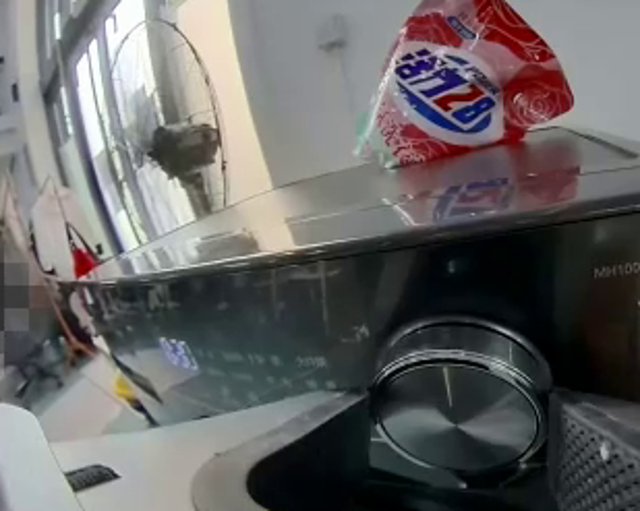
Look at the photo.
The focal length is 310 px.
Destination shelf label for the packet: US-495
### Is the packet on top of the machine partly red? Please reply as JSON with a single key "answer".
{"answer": "yes"}

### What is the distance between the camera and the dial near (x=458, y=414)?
8.8 cm

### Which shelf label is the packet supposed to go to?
US-495

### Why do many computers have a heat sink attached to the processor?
A heat sink draws heat away from the processor so it doesn't overheat.

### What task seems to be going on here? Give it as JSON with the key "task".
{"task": "operating an appliance with a control panel and knob"}

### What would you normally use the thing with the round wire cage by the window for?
Moving air to cool people

